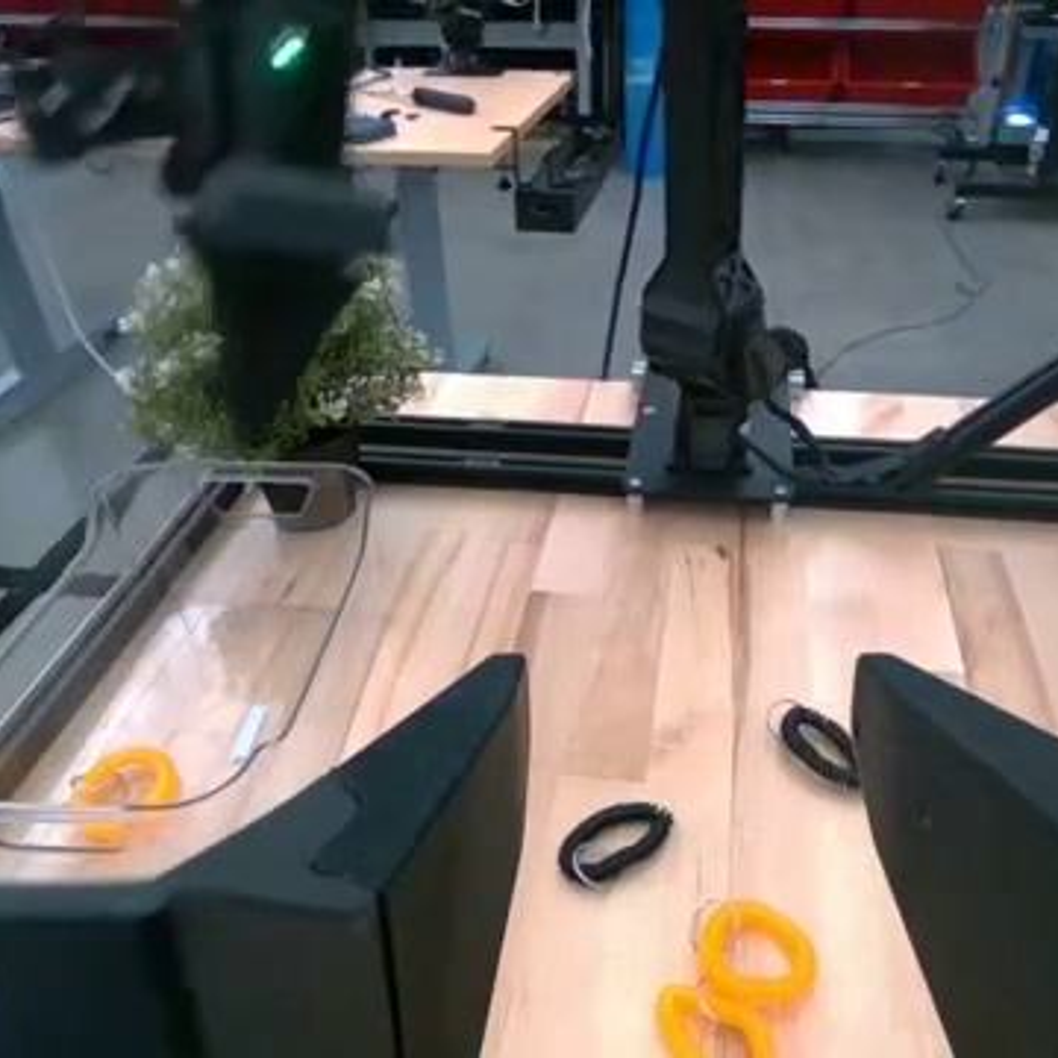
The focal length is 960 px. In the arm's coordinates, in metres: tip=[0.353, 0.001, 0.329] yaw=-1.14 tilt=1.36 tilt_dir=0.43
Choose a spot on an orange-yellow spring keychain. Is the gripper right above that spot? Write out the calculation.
Orange-yellow spring keychain: at (730, 997)
Going straight down, the gripper lands: below the picture
Offset right in the picture ≈ 0.040 m
Offset up in the picture ≈ 0.162 m
Picture right, in the arm's axes = (cos(yaw), sin(yaw)) = (cos(-1.14), sin(-1.14)) = (0.418, -0.909)
Picture up, in the arm's axes = (-sin(yaw), cos(yaw)) = (0.909, 0.418)
Move = offset right * picture right + offset up * picture up = 0.040 * (0.418, -0.909) + 0.162 * (0.909, 0.418) = (0.164, 0.031) m
Goal = tip + move = (0.353, 0.001) + (0.164, 0.031) = (0.517, 0.032) m
Length of the move = sqrt(0.164^2 + 0.031^2) = 0.167 m
Lined up (within 0.02 m)? 0.167 >= 0.02, so no
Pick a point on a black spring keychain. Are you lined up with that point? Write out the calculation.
Black spring keychain: at (592, 871)
Going straight down, the gripper lands: below the picture
Offset right in the picture ≈ -0.021 m
Offset up in the picture ≈ 0.227 m
Picture right, in the arm's axes = (cos(yaw), sin(yaw)) = (cos(-1.14), sin(-1.14)) = (0.418, -0.909)
Picture up, in the arm's axes = (-sin(yaw), cos(yaw)) = (0.909, 0.418)
Move = offset right * picture right + offset up * picture up = -0.021 * (0.418, -0.909) + 0.227 * (0.909, 0.418) = (0.198, 0.114) m
Goal = tip + move = (0.353, 0.001) + (0.198, 0.114) = (0.551, 0.115) m
Length of the move = sqrt(0.198^2 + 0.114^2) = 0.228 m
Lined up (within 0.02 m)? 0.228 >= 0.02, so no
